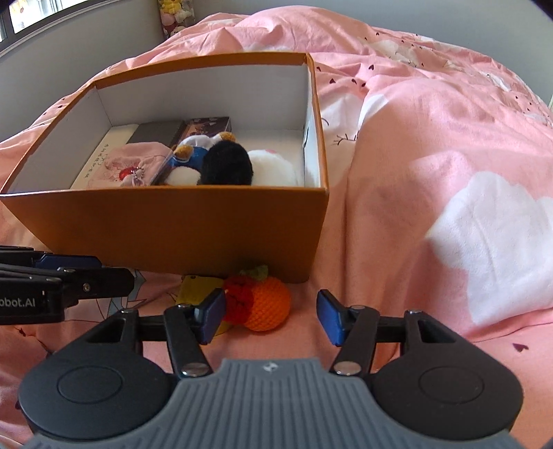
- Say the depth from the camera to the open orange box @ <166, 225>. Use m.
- around 0.155 m
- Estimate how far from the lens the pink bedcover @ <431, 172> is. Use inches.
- around 6.5 in
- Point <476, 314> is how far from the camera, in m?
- around 0.118 m
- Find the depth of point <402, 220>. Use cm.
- around 17.7 cm
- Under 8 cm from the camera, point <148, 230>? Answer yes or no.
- no
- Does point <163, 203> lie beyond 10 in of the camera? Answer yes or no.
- no
